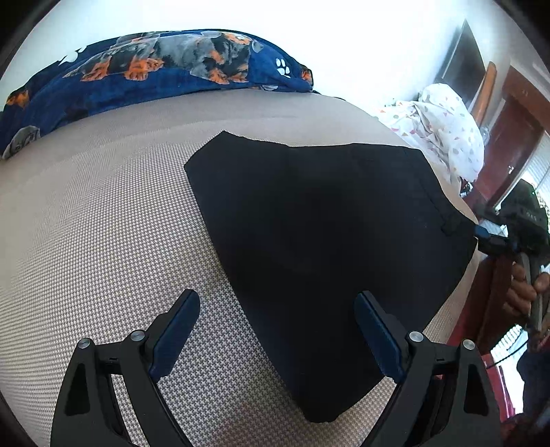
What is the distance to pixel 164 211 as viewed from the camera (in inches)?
6.32

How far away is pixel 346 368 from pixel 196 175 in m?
0.197

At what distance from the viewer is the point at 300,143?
290 mm

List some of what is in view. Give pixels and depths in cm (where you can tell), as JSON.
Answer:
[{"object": "folded black pants", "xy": [320, 241], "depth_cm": 15.7}, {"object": "white wall", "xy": [309, 38]}, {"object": "reddish-brown wooden door", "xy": [509, 144]}]

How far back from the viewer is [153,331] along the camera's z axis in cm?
7.4

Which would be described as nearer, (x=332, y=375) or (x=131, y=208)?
(x=332, y=375)

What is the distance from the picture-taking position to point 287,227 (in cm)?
15.9

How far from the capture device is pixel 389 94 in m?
0.786

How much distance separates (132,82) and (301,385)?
19.79 inches

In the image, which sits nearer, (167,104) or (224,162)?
(224,162)

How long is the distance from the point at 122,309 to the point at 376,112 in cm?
109.7

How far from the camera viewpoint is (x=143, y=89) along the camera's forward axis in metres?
0.281

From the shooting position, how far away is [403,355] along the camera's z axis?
6.0cm

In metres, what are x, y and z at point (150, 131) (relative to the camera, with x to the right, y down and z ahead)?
(-0.177, -0.143, 0.236)

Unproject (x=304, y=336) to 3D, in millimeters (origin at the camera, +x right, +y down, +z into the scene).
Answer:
(17, 62, 116)

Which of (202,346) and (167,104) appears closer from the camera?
(202,346)

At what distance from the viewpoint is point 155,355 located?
0.211 ft

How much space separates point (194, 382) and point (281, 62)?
2.089ft
